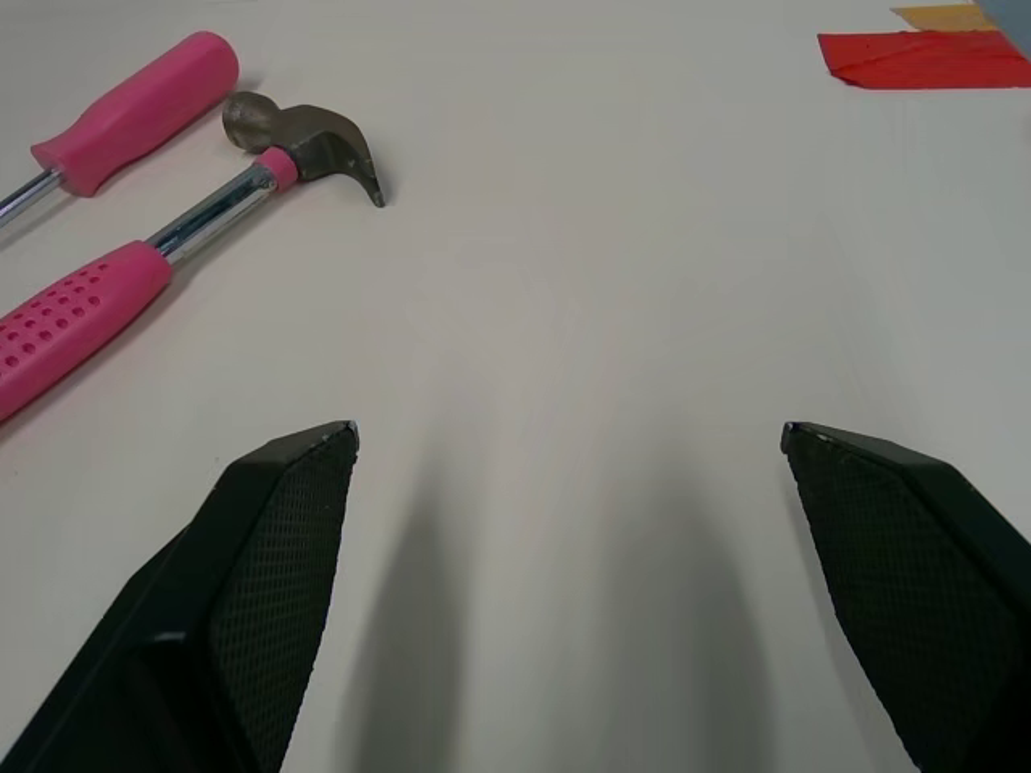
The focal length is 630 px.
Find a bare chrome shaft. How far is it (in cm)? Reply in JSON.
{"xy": [252, 186], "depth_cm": 19.1}
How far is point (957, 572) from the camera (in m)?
0.062
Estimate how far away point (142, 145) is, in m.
0.223
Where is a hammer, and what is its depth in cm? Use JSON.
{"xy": [306, 144], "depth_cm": 19.9}
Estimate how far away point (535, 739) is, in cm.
9.9
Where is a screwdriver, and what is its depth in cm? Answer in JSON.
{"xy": [152, 105], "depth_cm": 22.4}
